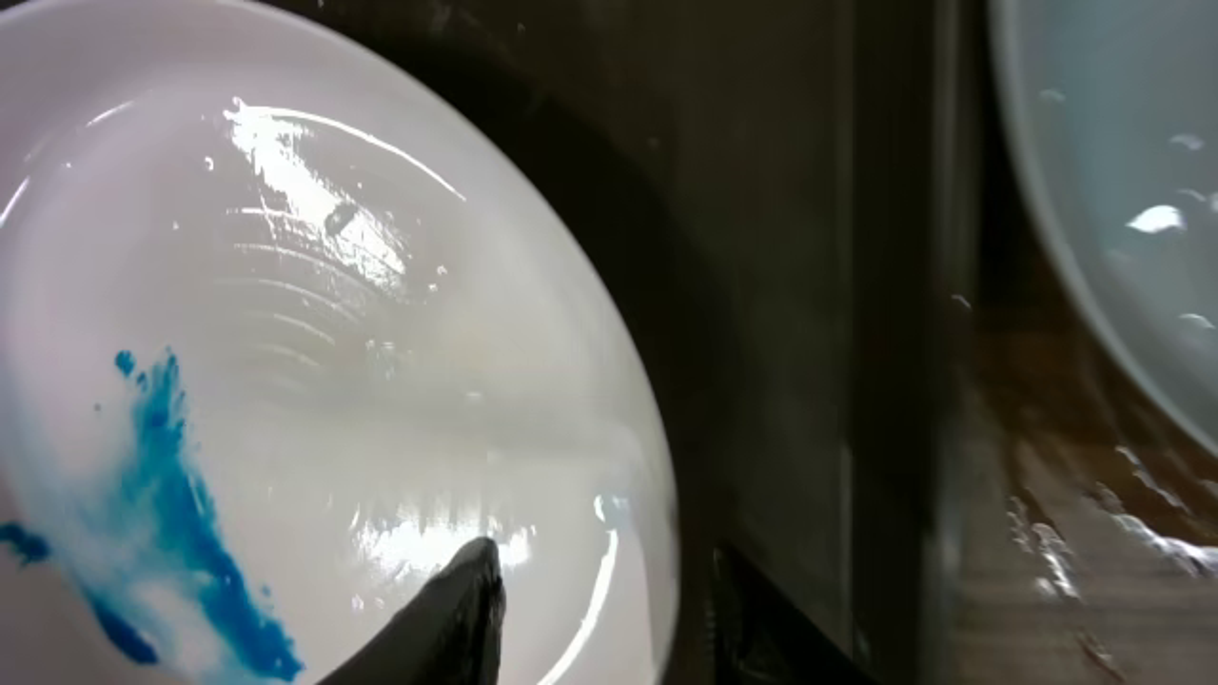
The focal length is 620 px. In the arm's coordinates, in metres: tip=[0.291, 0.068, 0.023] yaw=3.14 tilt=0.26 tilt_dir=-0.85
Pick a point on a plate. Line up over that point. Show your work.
Plate: pixel (324, 381)
Going straight down, the gripper lands at: (630, 476)
Offset right in the image ≈ -0.067 m
Offset up in the image ≈ 0.016 m
Image right, in the arm's axes = (cos(yaw), sin(yaw)) = (cos(3.14), sin(3.14)) = (-1.000, 0.002)
Image up, in the arm's axes = (-sin(yaw), cos(yaw)) = (-0.002, -1.000)
Move = offset right * image right + offset up * image up = -0.067 * (-1.000, 0.002) + 0.016 * (-0.002, -1.000) = (0.067, -0.016) m
Target = tip + move = (0.291, 0.068) + (0.067, -0.016) = (0.358, 0.052) m
Distance to move = sqrt(0.067^2 + (-0.016)^2) = 0.069 m
Lined up already (within 0.02 m)? 0.069 >= 0.02, so no
